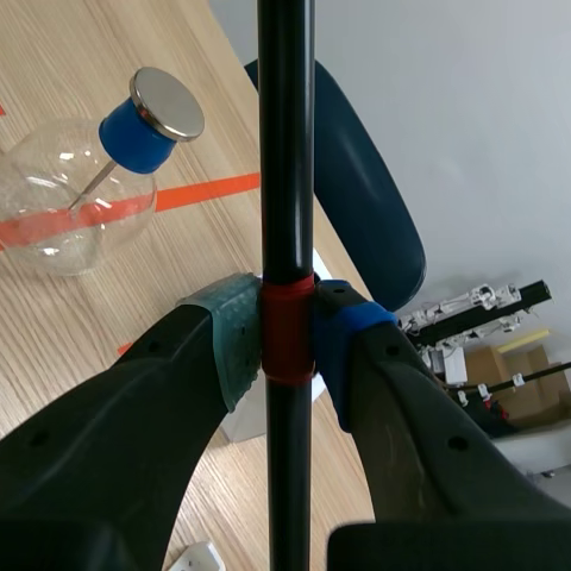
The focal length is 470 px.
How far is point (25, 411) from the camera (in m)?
0.28
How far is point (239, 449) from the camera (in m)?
0.40
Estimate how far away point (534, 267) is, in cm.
186.6
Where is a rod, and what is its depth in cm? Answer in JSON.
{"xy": [286, 143], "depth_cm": 10.6}
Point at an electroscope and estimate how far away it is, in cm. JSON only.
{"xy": [87, 179], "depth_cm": 27.6}
